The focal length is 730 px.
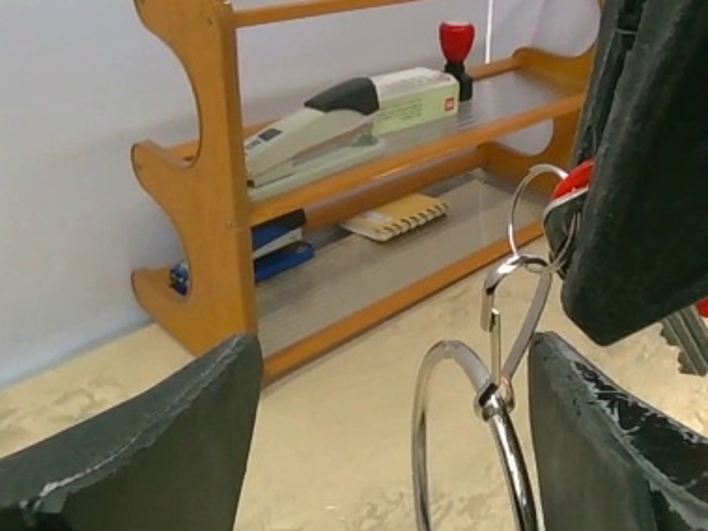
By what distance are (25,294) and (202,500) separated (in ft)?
1.89

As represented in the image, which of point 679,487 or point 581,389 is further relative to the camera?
point 581,389

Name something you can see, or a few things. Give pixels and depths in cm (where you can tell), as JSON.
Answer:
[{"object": "silver keyring", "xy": [481, 522]}, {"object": "small clip", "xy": [518, 307]}, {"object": "stapler", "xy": [350, 118], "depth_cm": 58.3}]

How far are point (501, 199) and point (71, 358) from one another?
49.4 cm

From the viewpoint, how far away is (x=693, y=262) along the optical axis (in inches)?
4.17

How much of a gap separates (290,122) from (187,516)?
46.9 cm

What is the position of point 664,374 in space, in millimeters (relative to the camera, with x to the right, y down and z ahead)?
(256, 91, 581)

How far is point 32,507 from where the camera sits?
6.9cm

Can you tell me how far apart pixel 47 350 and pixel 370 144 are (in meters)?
0.33

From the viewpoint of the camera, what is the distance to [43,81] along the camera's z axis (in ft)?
1.88

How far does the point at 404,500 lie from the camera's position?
49.1 cm

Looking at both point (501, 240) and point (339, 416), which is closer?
point (339, 416)

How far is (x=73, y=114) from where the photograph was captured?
59.7 cm

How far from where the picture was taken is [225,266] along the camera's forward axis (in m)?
0.53

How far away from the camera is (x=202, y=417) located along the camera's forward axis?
4.33 inches

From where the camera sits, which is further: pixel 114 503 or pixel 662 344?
pixel 662 344

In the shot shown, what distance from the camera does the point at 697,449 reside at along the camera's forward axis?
0.09m

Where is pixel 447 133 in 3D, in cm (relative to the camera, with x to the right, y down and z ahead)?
(8.6, -12.1, 66.0)
